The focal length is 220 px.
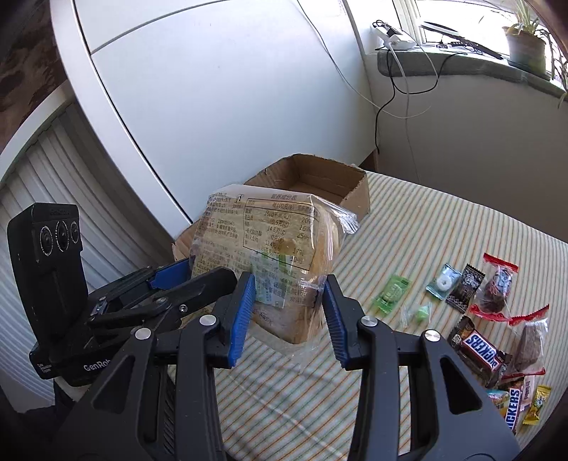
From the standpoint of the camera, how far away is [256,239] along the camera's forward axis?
123 mm

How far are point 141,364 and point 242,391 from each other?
0.603ft

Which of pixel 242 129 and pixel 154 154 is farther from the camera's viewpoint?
pixel 242 129

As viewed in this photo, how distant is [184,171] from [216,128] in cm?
8.4

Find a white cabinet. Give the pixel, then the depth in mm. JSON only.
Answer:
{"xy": [212, 88], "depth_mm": 281}

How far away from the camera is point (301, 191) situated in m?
0.385

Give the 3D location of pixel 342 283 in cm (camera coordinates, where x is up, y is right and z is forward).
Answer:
(-6.8, 6.5, 24.0)

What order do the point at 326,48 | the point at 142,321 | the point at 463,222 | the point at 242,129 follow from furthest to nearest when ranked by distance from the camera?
the point at 326,48 > the point at 242,129 > the point at 463,222 > the point at 142,321

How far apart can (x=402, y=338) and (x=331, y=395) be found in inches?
5.64

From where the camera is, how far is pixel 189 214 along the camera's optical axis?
330mm

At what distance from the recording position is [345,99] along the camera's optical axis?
1.602 feet

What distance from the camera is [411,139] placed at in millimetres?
522

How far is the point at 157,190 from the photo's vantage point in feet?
0.913

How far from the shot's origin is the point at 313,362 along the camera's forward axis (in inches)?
7.18

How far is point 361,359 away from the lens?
6.1 cm

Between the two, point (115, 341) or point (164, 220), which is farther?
point (164, 220)

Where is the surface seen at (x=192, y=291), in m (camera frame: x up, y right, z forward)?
(-0.039, -0.054, 0.115)

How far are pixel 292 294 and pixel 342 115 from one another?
524 millimetres
